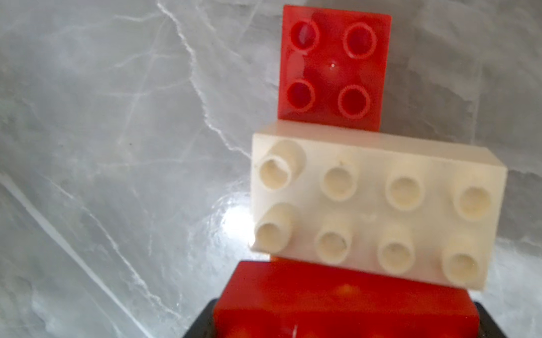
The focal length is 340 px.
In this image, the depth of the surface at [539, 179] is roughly 0.101 meters.
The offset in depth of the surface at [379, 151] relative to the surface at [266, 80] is -0.045 meters.
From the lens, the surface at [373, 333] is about 0.081 meters away.
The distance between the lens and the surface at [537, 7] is 0.087 meters.
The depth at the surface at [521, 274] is 0.112 meters.
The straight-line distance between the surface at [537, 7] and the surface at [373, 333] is 0.102 meters.
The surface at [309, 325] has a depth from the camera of 0.085 meters.
